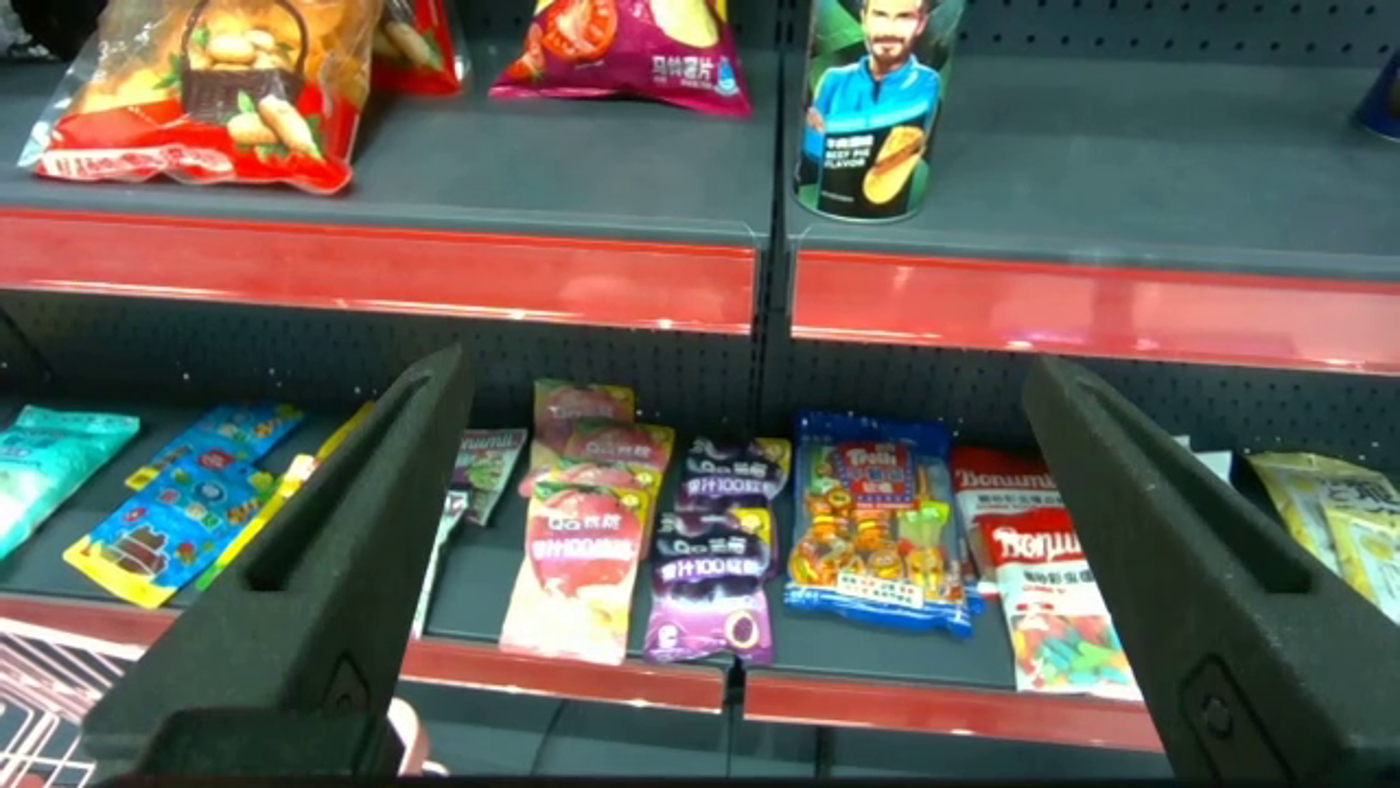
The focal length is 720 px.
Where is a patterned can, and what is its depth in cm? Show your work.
Location: (882, 40)
Edge pixels: (808, 99), (938, 113)
Span in the image = sqrt((938 - 808)^2 + (113 - 99)^2) = 131 px
Physical span: about 5.8 cm
Depth = focal length * physical span / span in the image = 720 * 5.8 / 131 = 31.9 cm
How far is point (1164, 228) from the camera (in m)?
0.340
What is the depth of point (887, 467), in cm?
71.1
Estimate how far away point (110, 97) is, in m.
0.381
